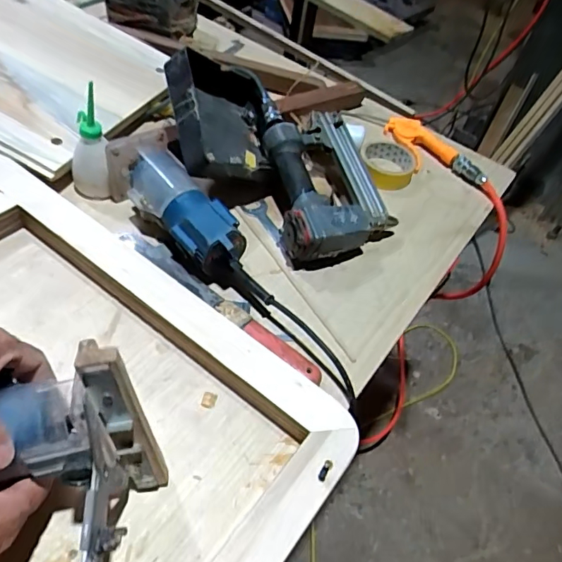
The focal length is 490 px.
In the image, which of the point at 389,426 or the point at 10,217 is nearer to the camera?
the point at 10,217

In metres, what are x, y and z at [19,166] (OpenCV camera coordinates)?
(-0.324, -0.141, 0.610)

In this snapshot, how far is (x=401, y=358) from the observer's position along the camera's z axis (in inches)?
57.38

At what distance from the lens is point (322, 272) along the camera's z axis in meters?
0.635

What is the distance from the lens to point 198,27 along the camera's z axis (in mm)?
967

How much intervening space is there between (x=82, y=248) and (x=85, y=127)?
0.155 m

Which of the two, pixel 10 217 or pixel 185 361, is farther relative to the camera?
pixel 10 217

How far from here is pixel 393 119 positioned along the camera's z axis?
86.0 cm

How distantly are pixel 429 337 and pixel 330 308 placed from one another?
3.346 ft

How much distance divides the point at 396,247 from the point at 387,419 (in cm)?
78.9

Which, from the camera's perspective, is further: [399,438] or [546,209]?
[546,209]

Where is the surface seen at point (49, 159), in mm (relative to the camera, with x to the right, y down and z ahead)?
(-292, -154, 622)

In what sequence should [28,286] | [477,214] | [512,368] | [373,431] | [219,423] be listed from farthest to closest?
1. [512,368]
2. [373,431]
3. [477,214]
4. [28,286]
5. [219,423]

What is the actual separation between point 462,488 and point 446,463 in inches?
2.64

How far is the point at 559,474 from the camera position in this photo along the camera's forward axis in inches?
50.71

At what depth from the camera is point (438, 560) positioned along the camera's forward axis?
113.7 centimetres

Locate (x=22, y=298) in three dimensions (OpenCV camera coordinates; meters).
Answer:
(-0.282, 0.019, 0.538)

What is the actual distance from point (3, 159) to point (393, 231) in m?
0.517

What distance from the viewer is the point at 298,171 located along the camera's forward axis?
0.656m

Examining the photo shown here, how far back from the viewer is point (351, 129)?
771 mm

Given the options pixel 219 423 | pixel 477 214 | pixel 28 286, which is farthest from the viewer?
pixel 477 214

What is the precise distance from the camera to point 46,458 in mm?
359

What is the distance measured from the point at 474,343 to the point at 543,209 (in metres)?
0.731
